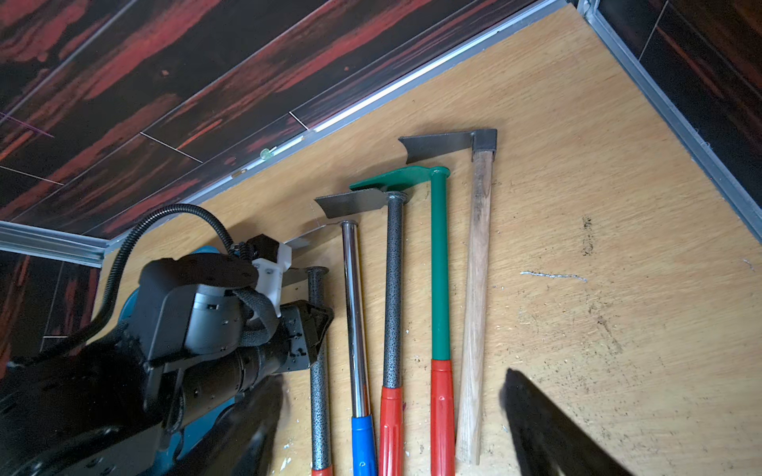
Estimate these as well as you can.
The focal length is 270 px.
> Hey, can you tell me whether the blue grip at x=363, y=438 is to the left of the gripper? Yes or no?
yes
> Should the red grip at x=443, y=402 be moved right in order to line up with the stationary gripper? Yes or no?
no
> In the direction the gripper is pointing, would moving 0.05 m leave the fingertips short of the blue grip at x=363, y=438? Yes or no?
yes
